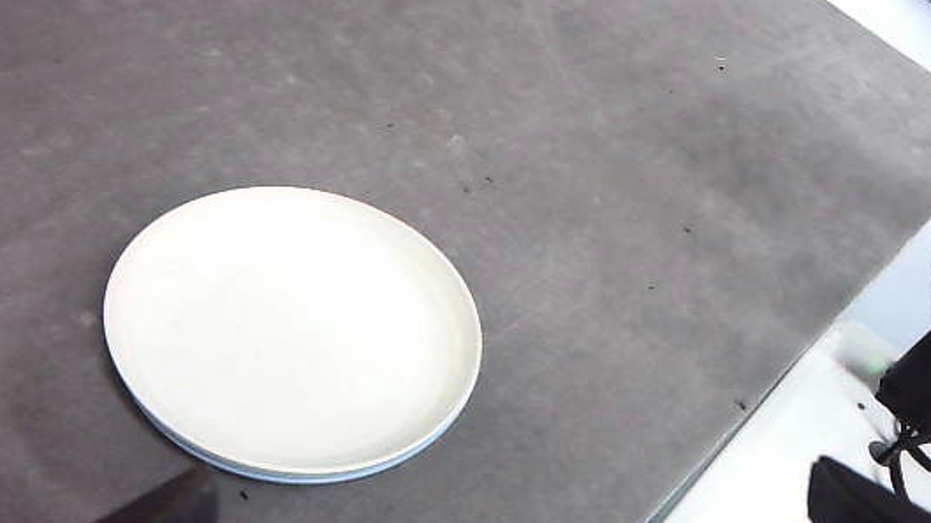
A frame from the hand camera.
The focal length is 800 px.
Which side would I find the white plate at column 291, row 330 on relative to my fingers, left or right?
left
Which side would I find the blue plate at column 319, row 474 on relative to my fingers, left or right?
left
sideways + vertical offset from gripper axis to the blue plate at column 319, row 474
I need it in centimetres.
10.2 cm left / 16.2 cm down
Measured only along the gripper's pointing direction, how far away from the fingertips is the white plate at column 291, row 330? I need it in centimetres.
33.4 cm
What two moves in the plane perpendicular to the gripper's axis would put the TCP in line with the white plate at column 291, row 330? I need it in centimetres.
13.5 cm left / 11.8 cm down
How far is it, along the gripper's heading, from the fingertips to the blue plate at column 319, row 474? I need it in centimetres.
24.8 cm
